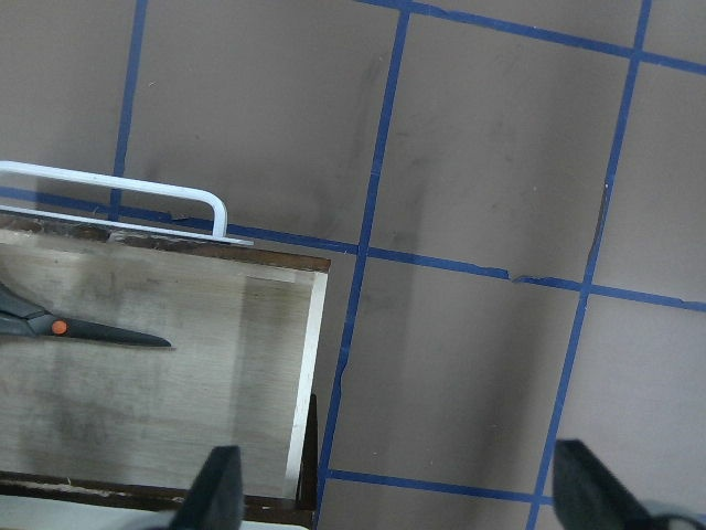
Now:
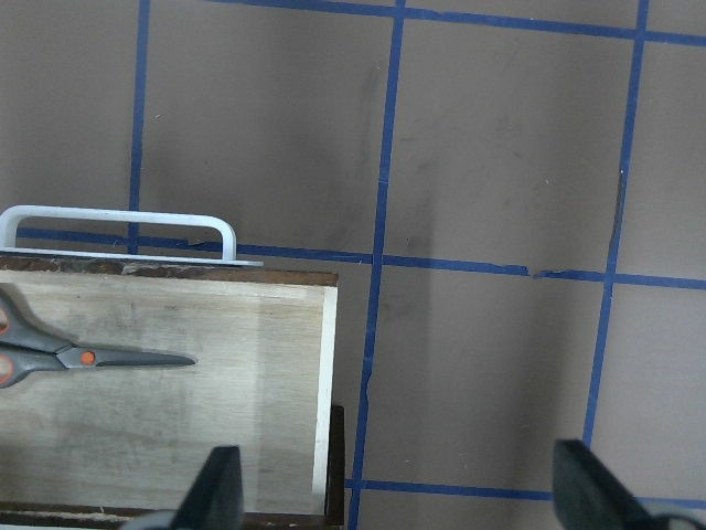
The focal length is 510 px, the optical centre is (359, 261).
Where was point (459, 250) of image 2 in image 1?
[444, 248]
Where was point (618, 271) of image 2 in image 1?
[594, 282]
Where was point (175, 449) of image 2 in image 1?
[146, 426]
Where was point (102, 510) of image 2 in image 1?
[68, 482]
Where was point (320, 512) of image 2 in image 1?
[292, 497]
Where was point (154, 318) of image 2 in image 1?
[135, 290]
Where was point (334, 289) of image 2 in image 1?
[325, 276]
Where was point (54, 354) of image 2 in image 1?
[25, 320]
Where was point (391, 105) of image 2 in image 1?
[389, 98]
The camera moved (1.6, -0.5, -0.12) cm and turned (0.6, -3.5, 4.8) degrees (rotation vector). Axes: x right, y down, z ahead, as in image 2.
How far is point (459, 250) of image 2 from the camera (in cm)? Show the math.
In image 1: (444, 248)
Lens distortion: small
Corrected for the turn = (444, 248) rotated by (-0.6, 3.5, -4.8) degrees = (475, 245)
Parallax in x = 475 - 459 = 16 px
Pixels from centre = 475 - 359 = 116 px
Depth = (focal length × move right - pixels from centre × move ahead) / parallax = (510 × 1.6 - 116 × (-0.12)) / 16 = (816 - (-13.92)) / 16 = 829.92 / 16 = 51.9 cm
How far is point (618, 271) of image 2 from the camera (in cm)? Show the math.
In image 1: (594, 282)
Lens distortion: small
Corrected for the turn = (594, 282) rotated by (-0.6, 3.5, -4.8) degrees = (634, 266)
Parallax in x = 634 - 618 = 16 px
Pixels from centre = 634 - 359 = 275 px
Depth = (focal length × move right - pixels from centre × move ahead) / parallax = (510 × 1.6 - 275 × (-0.12)) / 16 = (816 - (-33)) / 16 = 849 / 16 = 53.1 cm
